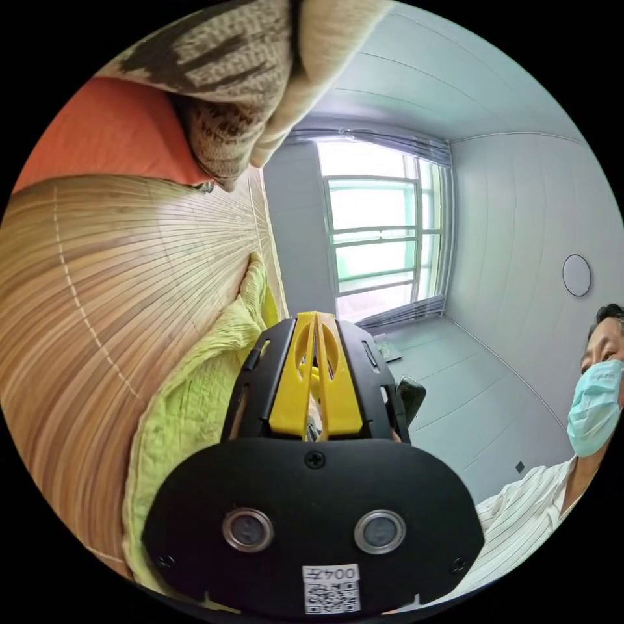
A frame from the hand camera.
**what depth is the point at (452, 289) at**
I'd estimate 9.3 ft.

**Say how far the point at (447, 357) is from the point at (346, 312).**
I get 5.7 ft.

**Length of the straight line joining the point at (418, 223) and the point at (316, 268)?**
About 6.1 ft, straight-line.

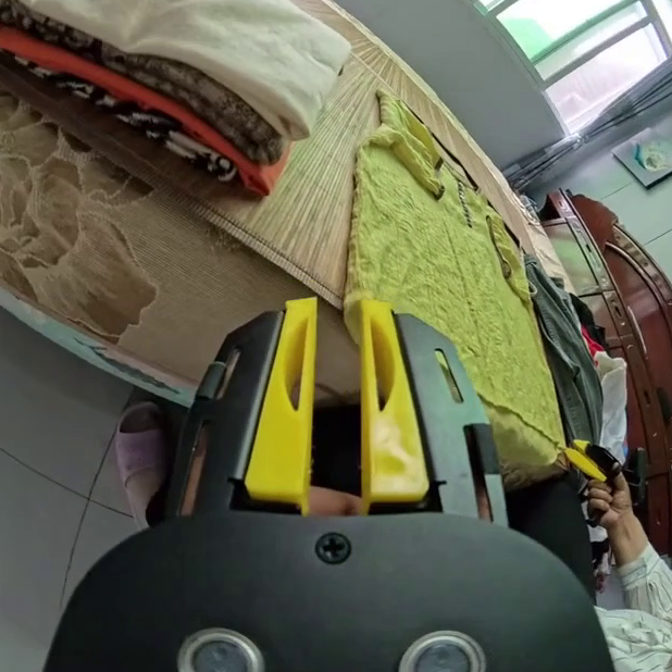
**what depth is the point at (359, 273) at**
I'd estimate 0.9 ft.

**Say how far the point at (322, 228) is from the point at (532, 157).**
I get 9.6 ft.

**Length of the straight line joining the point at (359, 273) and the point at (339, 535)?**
About 0.8 ft, straight-line.

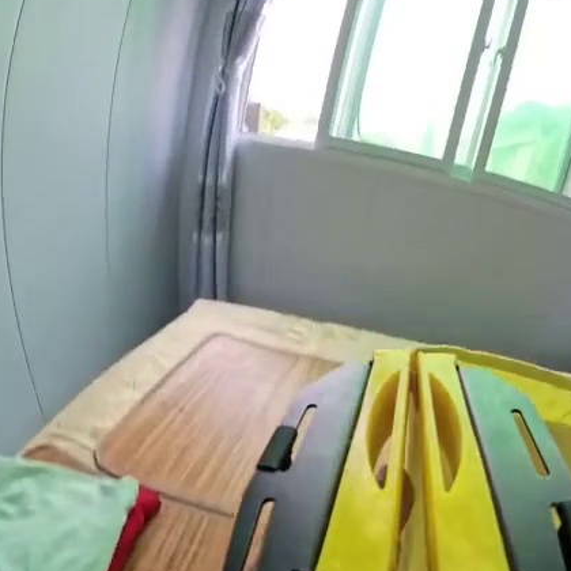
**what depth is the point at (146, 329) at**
I'd estimate 7.4 ft.

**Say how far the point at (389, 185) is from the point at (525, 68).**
I get 3.5 ft.

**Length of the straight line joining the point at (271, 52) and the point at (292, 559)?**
About 8.4 ft, straight-line.

